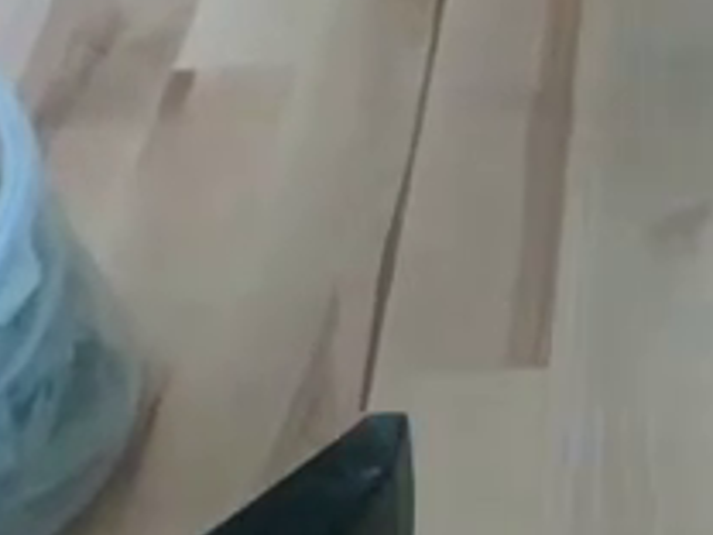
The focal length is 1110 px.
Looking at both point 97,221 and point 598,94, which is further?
point 97,221

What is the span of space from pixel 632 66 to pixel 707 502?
0.135 m

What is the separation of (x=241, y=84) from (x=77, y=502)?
145 millimetres

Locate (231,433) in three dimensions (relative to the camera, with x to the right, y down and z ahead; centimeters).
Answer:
(-2.9, 4.0, 27.7)

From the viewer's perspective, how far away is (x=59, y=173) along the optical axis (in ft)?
1.151

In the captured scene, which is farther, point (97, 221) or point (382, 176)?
point (97, 221)

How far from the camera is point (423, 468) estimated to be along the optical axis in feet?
0.837

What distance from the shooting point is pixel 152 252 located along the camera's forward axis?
0.320m

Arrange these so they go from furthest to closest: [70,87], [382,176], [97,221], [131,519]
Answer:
1. [70,87]
2. [97,221]
3. [382,176]
4. [131,519]

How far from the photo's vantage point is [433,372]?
27.0 cm

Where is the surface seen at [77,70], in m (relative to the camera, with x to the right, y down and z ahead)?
(-0.090, -0.065, 0.380)

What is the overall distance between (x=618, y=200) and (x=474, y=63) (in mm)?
71

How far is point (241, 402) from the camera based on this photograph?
281 millimetres

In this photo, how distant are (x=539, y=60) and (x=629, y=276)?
0.084 metres

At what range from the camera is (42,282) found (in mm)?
232

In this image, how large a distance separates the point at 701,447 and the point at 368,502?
0.171m

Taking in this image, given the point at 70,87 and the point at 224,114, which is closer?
the point at 224,114

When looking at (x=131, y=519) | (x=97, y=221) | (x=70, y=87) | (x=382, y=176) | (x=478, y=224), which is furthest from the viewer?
(x=70, y=87)

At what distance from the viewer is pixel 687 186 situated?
28.0cm

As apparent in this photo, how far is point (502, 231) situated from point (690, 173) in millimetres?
52

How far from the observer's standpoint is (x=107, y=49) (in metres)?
0.382

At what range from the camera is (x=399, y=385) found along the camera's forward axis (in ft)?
0.887

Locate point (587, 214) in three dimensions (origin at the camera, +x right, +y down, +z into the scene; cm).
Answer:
(6.1, -1.4, 28.5)
